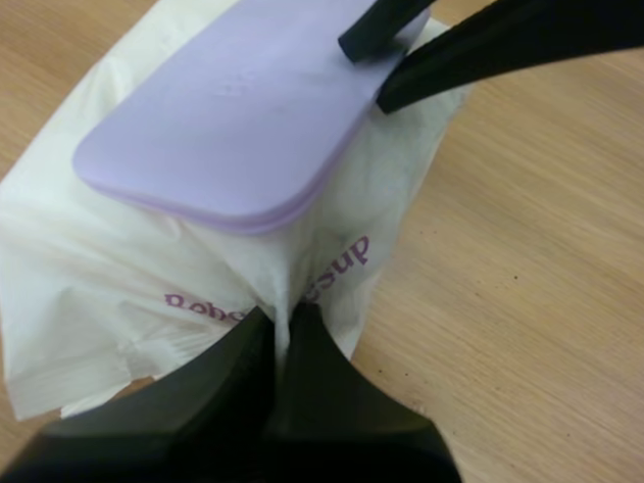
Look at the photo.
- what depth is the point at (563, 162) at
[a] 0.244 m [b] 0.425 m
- [a]
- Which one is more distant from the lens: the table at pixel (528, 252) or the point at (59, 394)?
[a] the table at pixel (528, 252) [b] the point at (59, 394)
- [a]
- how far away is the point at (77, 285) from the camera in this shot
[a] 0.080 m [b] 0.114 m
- [b]
